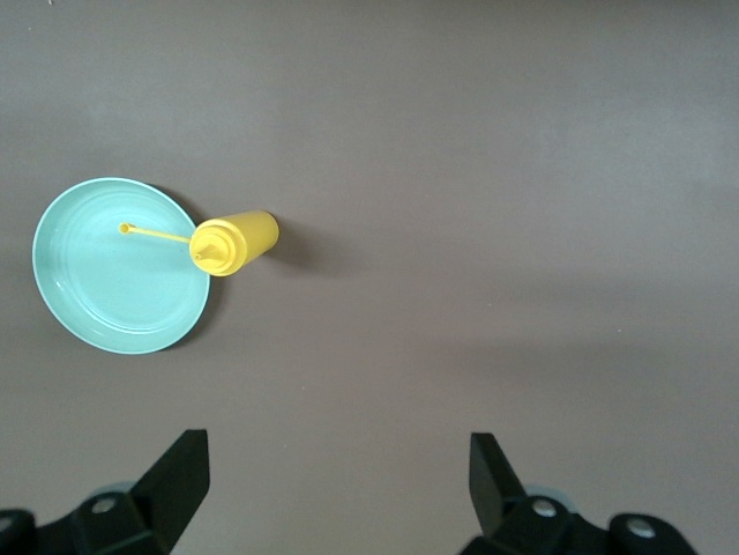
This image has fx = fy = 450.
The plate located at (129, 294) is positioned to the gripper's left.
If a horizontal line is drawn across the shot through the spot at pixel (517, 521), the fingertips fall above it.
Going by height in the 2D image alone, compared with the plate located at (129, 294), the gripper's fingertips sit lower.
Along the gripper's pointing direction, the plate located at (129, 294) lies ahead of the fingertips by 35.4 centimetres.
